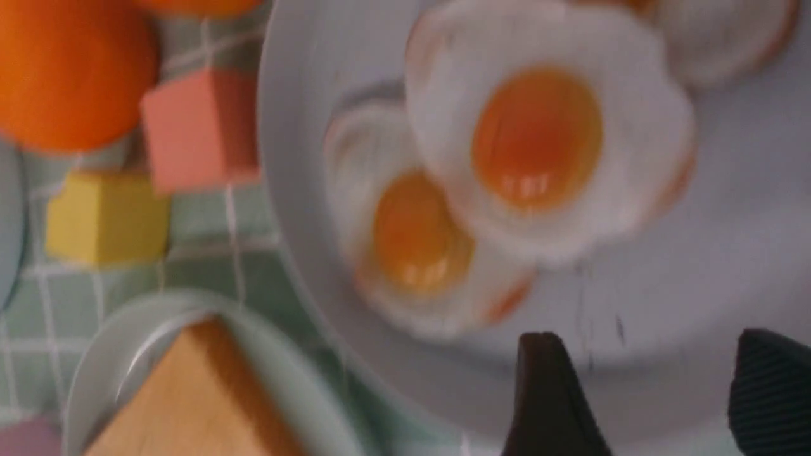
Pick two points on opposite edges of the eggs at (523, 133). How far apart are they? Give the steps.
Physical span ≈ 8.4 cm
Edge pixels: (413, 133), (695, 133)
Apparent span = 695 - 413 = 282 px
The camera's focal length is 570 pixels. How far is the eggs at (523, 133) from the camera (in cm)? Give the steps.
Distance = focal length * physical span / apparent span = 570 * 8.4 / 282 = 17.0 cm
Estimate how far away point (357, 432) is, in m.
0.218
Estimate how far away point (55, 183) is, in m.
0.309
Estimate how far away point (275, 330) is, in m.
0.242
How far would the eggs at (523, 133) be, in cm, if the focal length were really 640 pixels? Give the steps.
Distance = focal length * physical span / apparent span = 640 * 8.4 / 282 = 19.1 cm
